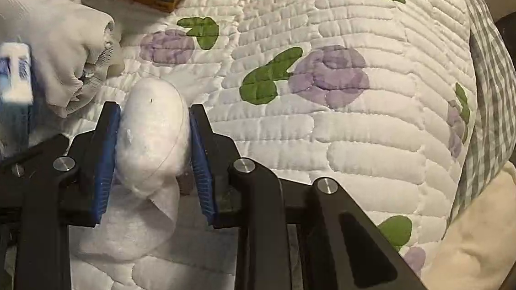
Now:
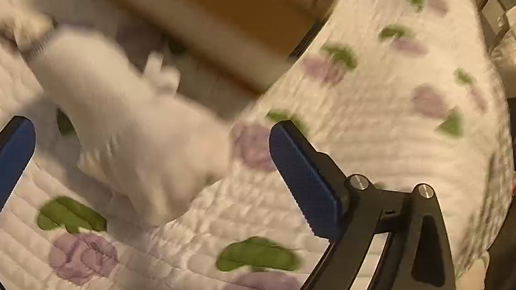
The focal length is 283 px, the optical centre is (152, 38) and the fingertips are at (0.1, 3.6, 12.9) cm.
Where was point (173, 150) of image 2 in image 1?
[53, 27]
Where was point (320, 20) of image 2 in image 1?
out of view
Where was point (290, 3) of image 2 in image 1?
out of view
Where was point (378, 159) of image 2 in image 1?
[291, 30]
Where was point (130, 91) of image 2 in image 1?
out of view
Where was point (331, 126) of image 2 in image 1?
[243, 18]
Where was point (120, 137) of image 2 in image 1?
[20, 30]
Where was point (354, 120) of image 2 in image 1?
[266, 8]
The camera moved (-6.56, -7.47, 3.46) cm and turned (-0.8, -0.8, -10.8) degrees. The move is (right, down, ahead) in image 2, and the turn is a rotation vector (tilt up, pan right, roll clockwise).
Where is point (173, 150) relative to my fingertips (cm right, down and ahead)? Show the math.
Same point in image 1: (53, 27)
Lens distortion: small
With the camera's turn undone = (53, 27) rotated by (0.8, 0.8, 10.8) degrees = (61, 5)
Parallax in y = 5 - 150 = -145 px
Pixels from centre = 5 - 38 = -33 px
Depth = (focal length * move down - pixels from centre * move ahead) / parallax = (283 * (-7.47) - (-33) * 3.46) / (-145) = (-2114.01 - (-114.18)) / (-145) = -1999.83 / (-145) = 13.8 cm
Right of the camera: about 1.1 cm
Down from the camera: about 5.8 cm
From the fingertips = (right, down, depth) - fingertips = (1.1, 5.8, 13.8) - (0.1, 3.6, 12.9) = (1.0, 2.2, 0.9) cm
Would the fingertips close on that exact spot? no
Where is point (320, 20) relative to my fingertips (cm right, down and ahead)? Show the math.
Same point in image 1: out of view, so can't triangulate
Depth by eye: about 14.2 cm
Right of the camera: about 9.7 cm
Down from the camera: about -1.0 cm
From the fingertips = (right, down, depth) - fingertips = (9.7, -1.0, 14.2) - (0.1, 3.6, 12.9) = (9.6, -4.6, 1.3) cm
Would the fingertips close on that exact spot? no
